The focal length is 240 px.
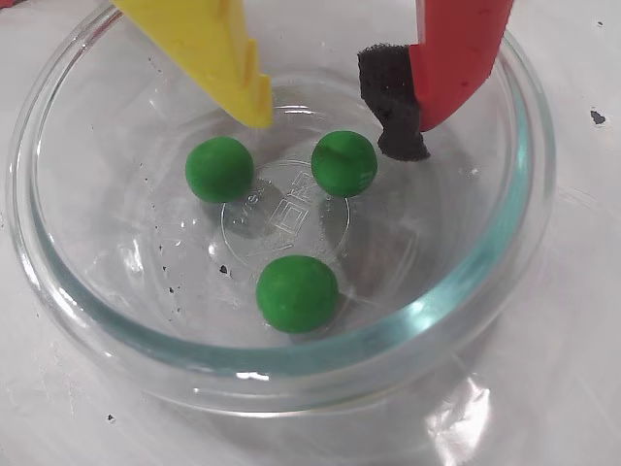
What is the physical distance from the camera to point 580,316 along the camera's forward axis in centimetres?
10.8

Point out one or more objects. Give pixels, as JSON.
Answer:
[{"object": "glass dish", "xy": [523, 224]}]
